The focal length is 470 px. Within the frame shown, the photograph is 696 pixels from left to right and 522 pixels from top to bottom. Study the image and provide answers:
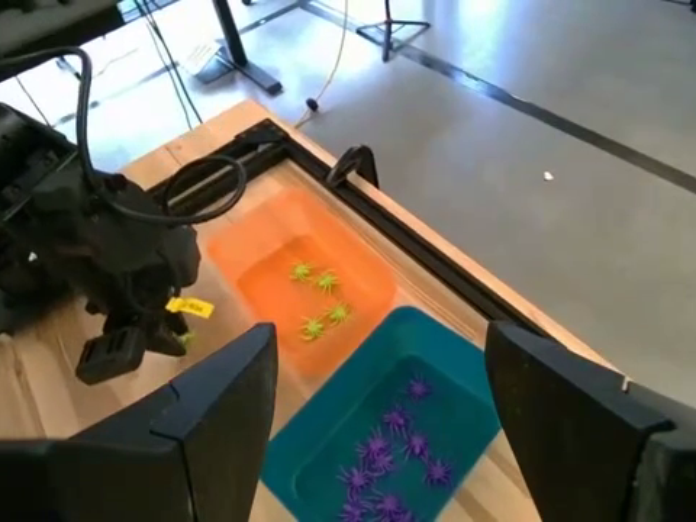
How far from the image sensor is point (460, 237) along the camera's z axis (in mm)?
1638

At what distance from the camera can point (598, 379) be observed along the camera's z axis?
0.248ft

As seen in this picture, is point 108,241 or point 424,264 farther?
point 424,264

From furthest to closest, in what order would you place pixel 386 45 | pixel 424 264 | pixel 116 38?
pixel 116 38
pixel 386 45
pixel 424 264

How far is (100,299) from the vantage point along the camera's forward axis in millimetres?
398

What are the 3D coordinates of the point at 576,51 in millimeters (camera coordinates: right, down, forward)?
(1094, -1004, 2245)

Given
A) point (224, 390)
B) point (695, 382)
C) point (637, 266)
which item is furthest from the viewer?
point (637, 266)

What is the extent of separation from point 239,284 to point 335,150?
1.587 meters

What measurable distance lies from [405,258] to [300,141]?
0.841 ft

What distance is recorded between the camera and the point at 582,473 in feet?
0.232

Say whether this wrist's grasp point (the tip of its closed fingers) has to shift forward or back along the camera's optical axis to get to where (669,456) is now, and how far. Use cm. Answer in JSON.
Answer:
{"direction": "back", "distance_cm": 5.5}

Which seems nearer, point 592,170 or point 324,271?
point 324,271

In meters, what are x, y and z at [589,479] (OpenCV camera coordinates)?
(0.036, 0.032, 0.069)

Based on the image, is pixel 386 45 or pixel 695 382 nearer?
pixel 695 382

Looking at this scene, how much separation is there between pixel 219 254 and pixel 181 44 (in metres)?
2.828

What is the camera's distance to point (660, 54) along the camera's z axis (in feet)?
6.974

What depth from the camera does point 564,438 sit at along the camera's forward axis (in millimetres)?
75

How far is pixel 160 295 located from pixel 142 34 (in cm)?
330.6

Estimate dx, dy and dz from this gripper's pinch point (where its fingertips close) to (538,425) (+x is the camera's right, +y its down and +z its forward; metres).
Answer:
(0.024, 0.011, -0.026)

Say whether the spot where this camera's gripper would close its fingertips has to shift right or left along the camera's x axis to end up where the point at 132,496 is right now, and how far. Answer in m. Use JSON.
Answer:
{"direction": "left", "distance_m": 0.031}

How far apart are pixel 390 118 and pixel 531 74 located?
69.2cm

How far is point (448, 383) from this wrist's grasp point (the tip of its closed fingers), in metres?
0.341

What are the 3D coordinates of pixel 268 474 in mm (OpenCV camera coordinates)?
(-60, 161, 353)

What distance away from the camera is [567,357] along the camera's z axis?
0.085 meters

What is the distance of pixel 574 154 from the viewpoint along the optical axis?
180.5 centimetres

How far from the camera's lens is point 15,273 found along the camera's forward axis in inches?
20.61

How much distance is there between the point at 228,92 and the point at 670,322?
221.8 centimetres
